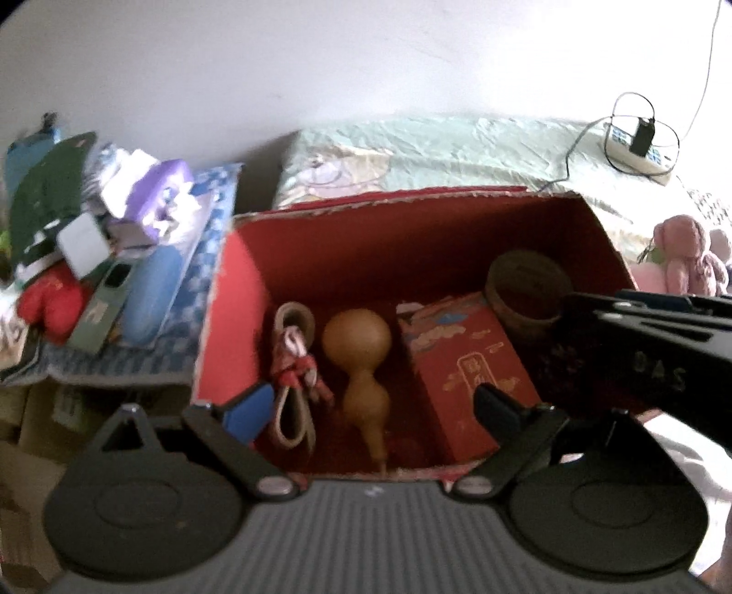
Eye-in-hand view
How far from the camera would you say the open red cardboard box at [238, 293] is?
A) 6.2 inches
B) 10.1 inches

B

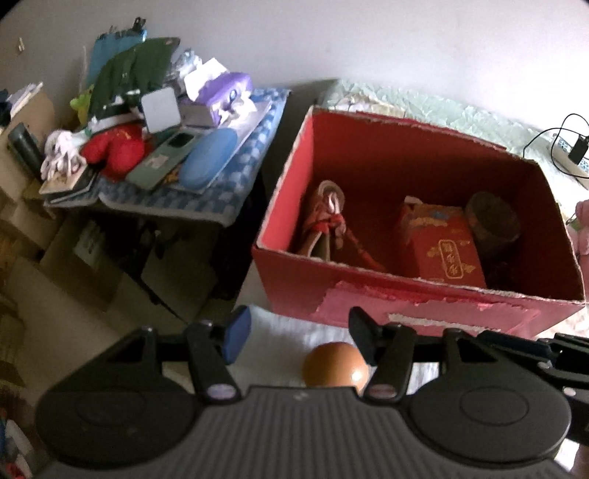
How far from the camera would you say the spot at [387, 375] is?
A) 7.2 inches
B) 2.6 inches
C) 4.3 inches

B

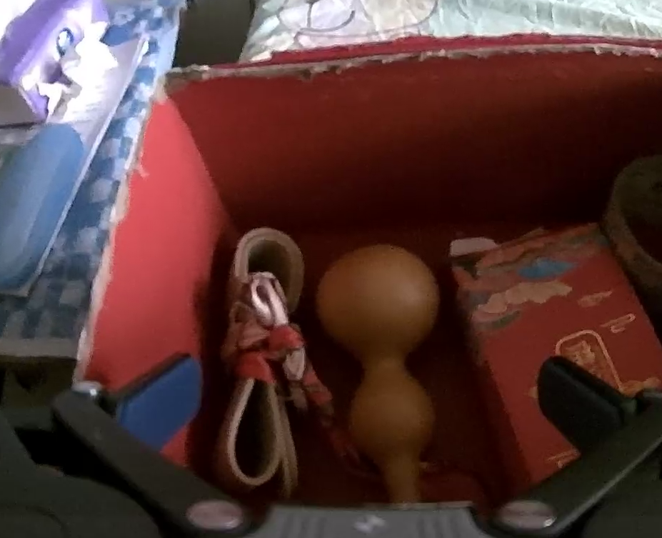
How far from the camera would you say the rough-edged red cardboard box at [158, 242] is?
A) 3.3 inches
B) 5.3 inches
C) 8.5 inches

C

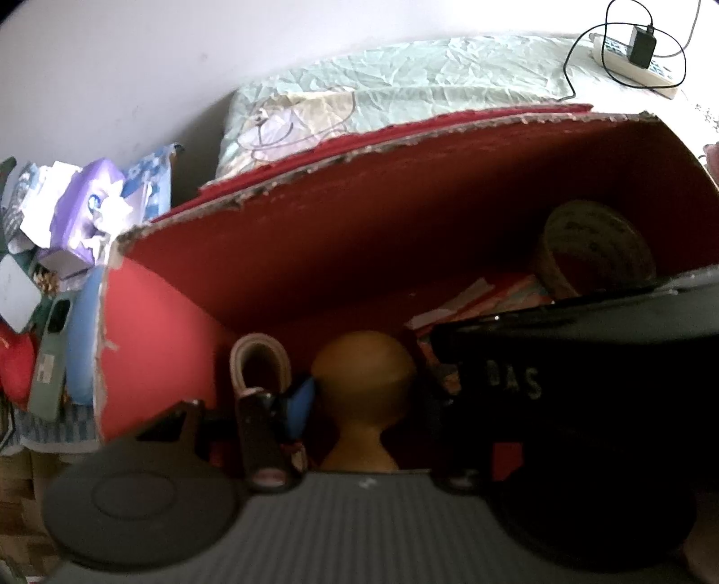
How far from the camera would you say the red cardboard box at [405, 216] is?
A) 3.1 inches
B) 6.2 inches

B

